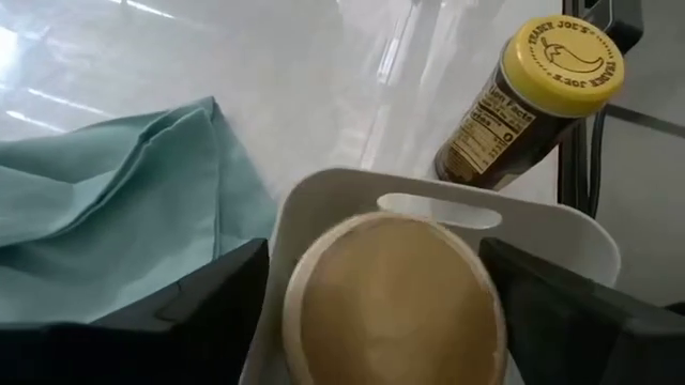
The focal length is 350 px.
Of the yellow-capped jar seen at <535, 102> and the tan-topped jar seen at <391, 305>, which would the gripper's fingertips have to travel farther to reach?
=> yellow-capped jar
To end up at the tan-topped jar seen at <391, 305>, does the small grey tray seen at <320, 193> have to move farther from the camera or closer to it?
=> closer
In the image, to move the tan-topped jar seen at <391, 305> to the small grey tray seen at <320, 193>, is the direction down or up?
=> up
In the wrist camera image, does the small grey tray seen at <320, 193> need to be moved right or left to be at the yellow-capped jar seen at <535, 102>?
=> right
